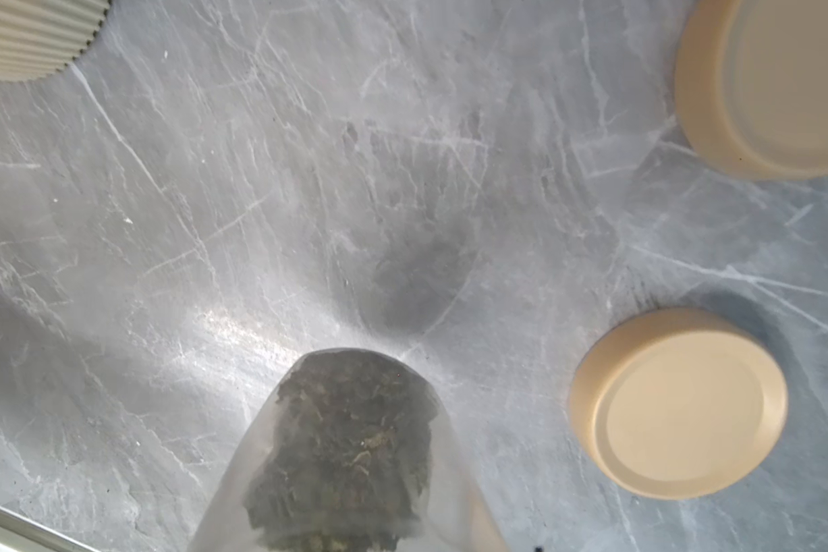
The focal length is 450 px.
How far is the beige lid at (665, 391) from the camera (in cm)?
19.4
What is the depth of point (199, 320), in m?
0.230
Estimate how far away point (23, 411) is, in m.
0.262
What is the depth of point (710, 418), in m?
0.198
